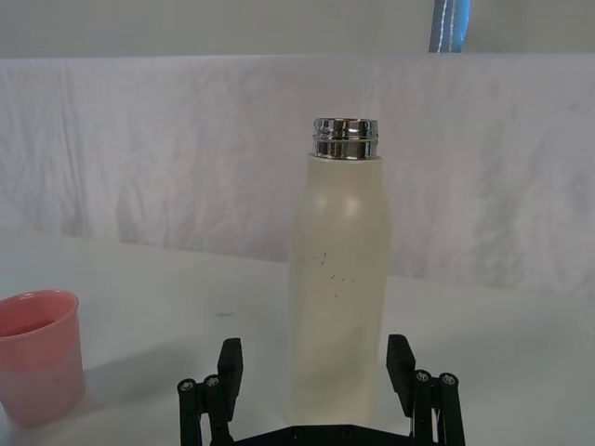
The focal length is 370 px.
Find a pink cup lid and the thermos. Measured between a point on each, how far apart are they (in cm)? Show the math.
Pink cup lid: at (37, 353), depth ≈ 25.3 cm
Thermos: at (341, 289), depth ≈ 23.5 cm
Difference across the image ≈ 21.5 cm
Depth difference = 25.3 - 23.5 = 1.8 cm
Straight-line distance = √(difference across the image² + depth difference²) = √(21.5² + 1.8²) = 21.6 cm
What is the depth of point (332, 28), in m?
0.735
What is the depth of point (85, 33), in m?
0.857
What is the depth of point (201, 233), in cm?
66.9
